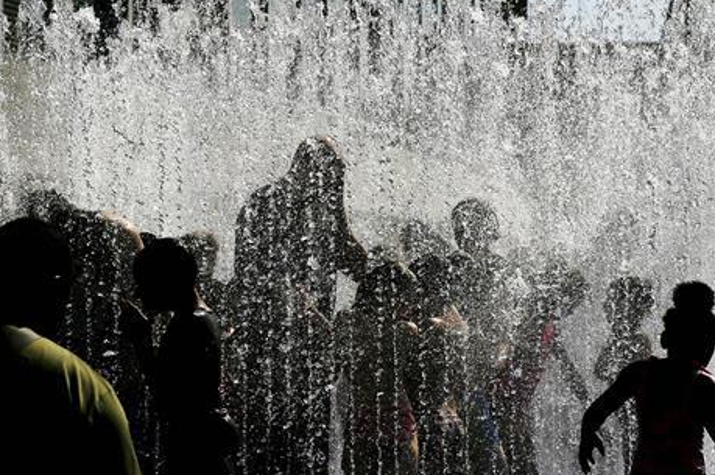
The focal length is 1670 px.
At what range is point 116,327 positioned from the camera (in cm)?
706

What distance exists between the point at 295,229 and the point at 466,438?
1208 mm

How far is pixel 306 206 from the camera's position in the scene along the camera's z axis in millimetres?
6524

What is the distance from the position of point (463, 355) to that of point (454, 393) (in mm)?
170

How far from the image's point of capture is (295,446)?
6446mm

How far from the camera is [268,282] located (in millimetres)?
6605

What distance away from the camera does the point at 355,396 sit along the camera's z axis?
6504 mm

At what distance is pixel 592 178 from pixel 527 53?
324cm

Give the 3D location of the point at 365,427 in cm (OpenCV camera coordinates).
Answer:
(3, 73, 647)

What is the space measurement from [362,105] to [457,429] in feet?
30.1

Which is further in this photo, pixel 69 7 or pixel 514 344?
pixel 69 7

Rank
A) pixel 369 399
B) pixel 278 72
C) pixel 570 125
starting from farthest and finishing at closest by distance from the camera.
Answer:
pixel 278 72
pixel 570 125
pixel 369 399

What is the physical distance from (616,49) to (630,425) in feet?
19.9

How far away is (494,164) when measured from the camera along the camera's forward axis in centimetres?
1433

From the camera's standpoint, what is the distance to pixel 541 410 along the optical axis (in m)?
10.2

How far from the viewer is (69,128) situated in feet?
47.4

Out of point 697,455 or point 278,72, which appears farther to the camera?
point 278,72

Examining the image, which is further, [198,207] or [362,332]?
[198,207]

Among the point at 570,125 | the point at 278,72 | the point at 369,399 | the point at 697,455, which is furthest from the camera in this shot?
the point at 278,72

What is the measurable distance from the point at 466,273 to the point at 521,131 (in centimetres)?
732

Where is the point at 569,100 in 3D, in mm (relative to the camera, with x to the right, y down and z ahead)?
(1771, -1145, 13902)

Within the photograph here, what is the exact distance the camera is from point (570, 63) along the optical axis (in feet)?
46.1

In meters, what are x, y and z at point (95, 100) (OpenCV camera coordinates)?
(-2.35, -1.23, 14.88)
